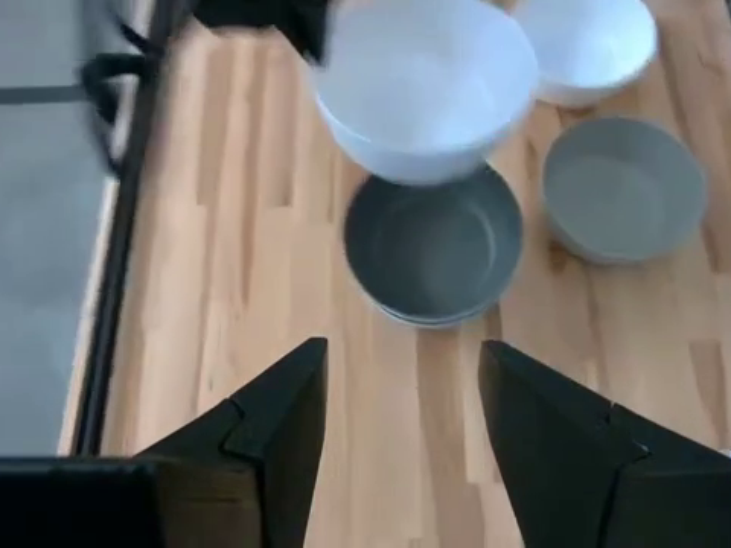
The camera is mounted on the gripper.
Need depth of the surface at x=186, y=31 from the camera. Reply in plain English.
26.1 in or so.
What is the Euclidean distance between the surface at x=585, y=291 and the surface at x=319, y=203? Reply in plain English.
It's about 12.0 in.
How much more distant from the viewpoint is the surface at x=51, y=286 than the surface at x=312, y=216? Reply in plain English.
That's about 37.5 in.
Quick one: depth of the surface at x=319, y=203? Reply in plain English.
Depth: 22.4 in.
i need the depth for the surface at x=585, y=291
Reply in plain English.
The depth is 20.2 in.
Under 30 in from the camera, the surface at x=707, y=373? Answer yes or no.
Yes
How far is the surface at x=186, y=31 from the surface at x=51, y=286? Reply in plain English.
roughly 46.6 in
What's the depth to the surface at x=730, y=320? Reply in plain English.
I'd estimate 19.4 in.
